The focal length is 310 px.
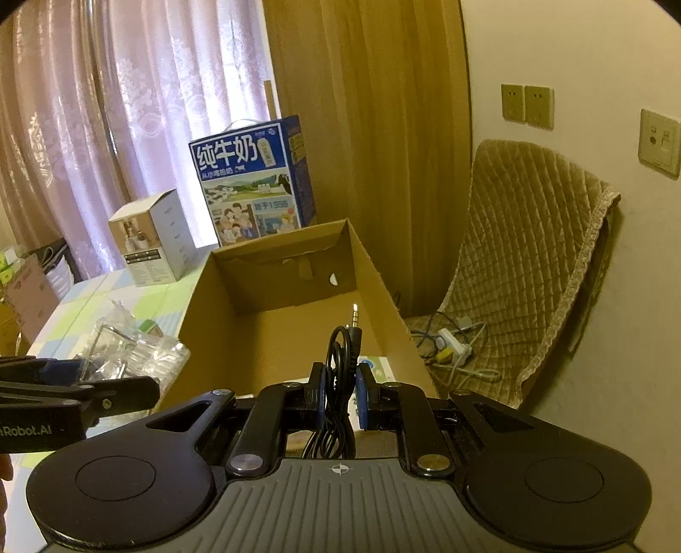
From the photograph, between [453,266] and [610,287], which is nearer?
[610,287]

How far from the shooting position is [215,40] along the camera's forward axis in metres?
1.07

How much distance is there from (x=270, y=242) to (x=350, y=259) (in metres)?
0.12

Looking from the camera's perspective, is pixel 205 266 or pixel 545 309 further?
pixel 545 309

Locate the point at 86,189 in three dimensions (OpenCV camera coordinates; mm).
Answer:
(-1361, -560, 1271)

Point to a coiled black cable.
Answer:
(341, 362)

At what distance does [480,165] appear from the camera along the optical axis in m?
0.69

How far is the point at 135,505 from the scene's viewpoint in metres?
0.04

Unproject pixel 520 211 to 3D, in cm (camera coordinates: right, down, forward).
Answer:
(39.2, -17.3, 58.5)

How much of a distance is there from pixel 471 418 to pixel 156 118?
174.7 cm

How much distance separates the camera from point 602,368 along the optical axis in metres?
0.47

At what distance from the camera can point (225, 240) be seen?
0.71 m

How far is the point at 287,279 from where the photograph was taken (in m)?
0.49

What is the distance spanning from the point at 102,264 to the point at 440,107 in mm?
1881

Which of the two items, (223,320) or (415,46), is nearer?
(223,320)

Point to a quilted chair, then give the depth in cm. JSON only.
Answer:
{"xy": [524, 264], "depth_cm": 60.0}

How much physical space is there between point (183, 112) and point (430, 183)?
48.71 inches

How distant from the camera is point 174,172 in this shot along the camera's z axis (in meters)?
1.41

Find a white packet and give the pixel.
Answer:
[377, 366]

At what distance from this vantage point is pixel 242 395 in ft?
1.26
